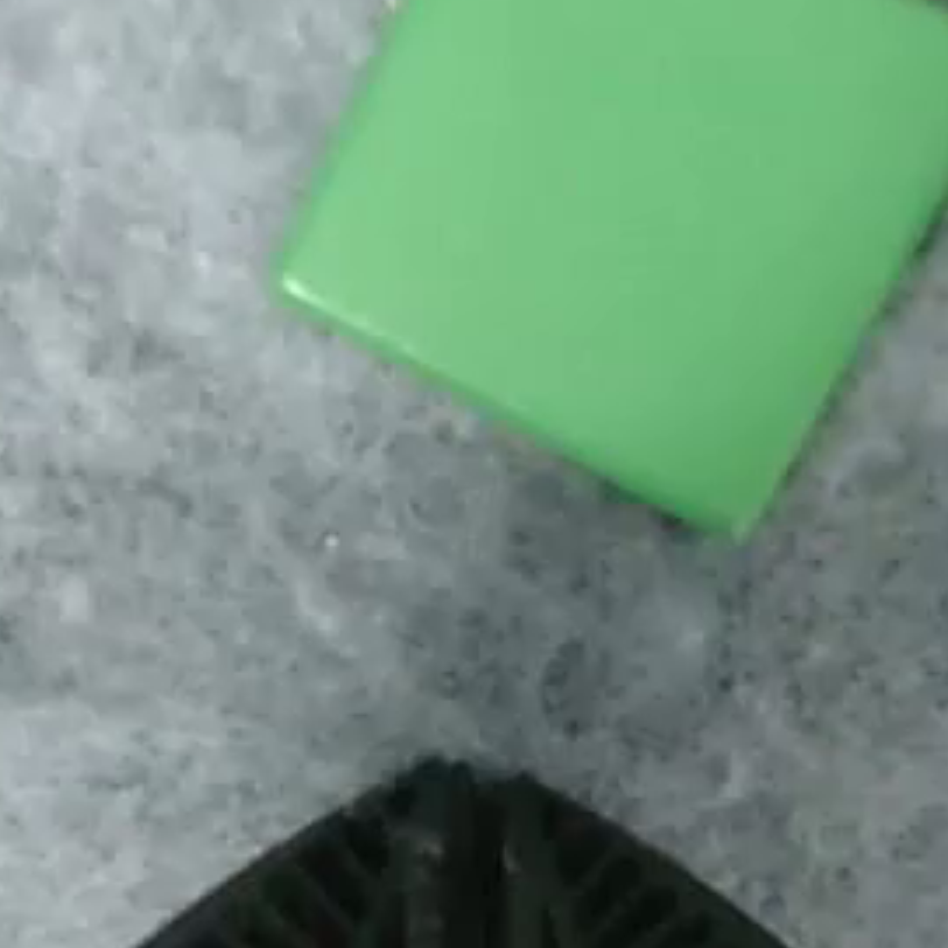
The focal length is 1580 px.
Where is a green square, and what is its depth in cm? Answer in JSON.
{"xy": [652, 141], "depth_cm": 9.6}
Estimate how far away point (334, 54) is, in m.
0.103
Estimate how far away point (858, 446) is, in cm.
11.0
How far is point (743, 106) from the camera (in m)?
0.095
